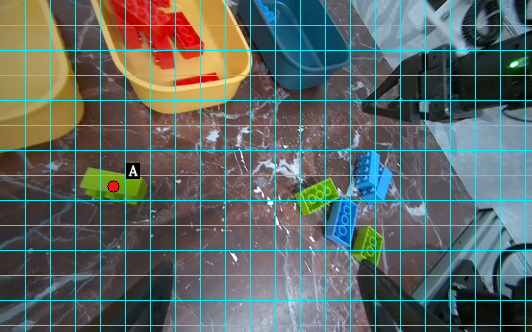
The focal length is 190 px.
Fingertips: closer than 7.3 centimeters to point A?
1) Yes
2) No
2
